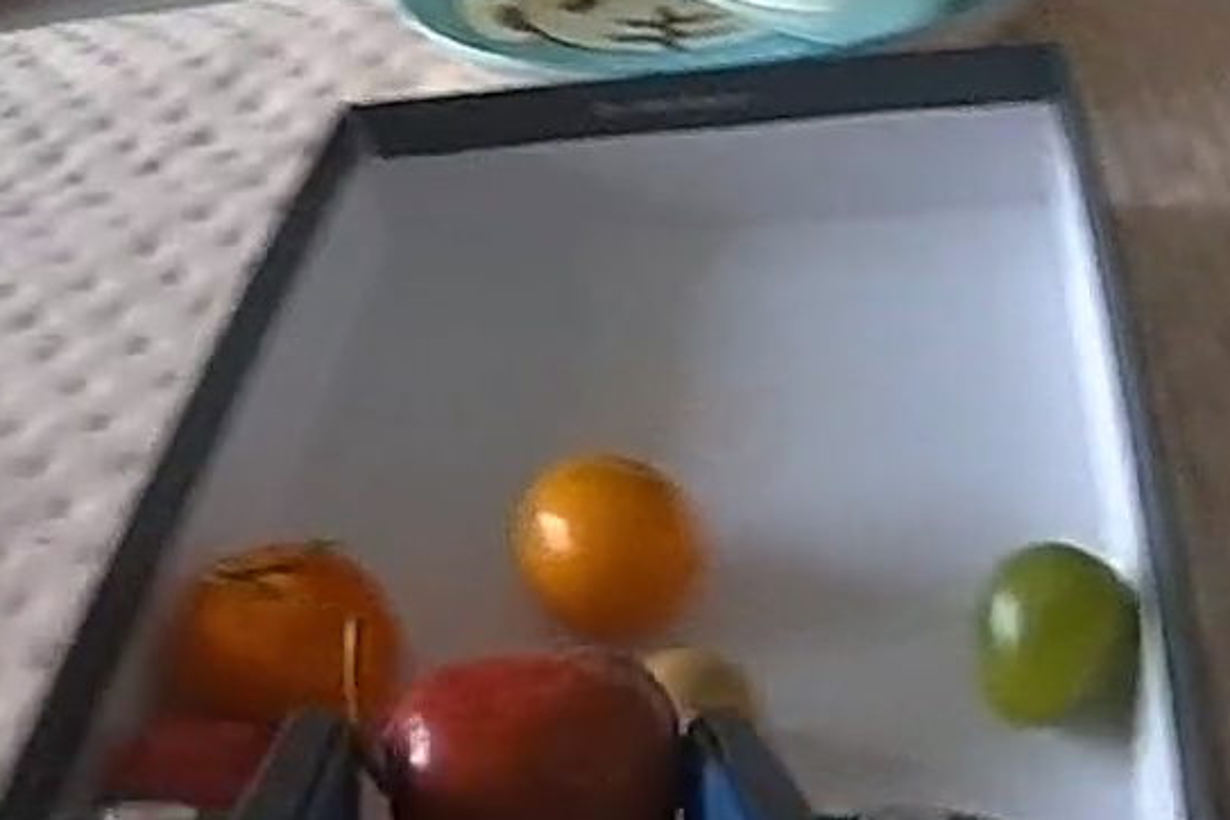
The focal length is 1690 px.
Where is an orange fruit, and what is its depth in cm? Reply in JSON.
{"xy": [605, 542], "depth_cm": 28.2}
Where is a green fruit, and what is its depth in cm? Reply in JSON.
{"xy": [1058, 633], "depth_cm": 25.1}
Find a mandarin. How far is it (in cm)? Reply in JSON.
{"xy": [284, 633], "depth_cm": 27.4}
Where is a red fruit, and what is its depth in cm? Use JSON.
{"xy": [533, 814], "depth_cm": 12.4}
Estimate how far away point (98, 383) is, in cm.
40.3
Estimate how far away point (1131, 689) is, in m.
0.260
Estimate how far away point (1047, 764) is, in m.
0.256
